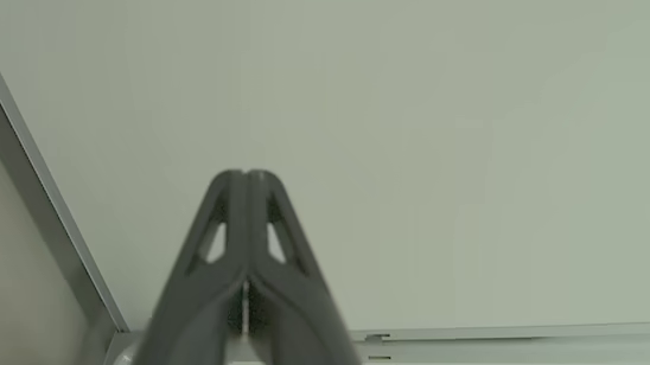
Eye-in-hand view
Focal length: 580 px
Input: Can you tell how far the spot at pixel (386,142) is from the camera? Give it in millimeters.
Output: 674 mm from the camera.
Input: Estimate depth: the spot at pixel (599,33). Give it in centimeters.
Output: It's roughly 59 cm from the lens.
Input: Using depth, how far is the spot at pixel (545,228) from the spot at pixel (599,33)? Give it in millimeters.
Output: Close to 255 mm.
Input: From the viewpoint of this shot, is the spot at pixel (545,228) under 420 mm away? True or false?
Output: False.
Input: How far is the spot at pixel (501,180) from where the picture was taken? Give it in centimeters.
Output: 71 cm or so.
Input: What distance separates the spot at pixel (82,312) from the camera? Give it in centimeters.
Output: The spot at pixel (82,312) sits about 91 cm away.
